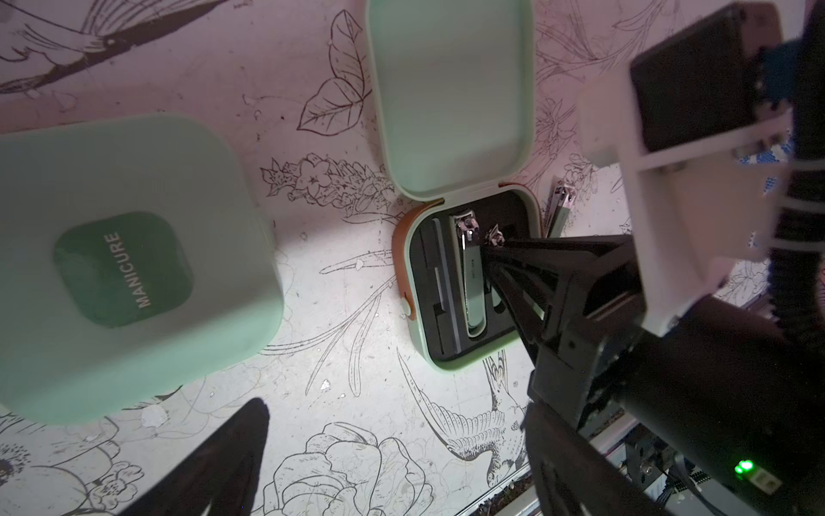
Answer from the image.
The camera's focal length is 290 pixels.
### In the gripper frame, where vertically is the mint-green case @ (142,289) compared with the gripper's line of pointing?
0.8 inches up

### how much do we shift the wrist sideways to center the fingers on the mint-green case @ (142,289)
4.2 inches left

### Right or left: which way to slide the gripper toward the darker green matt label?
left

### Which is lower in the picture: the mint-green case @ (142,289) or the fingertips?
the fingertips

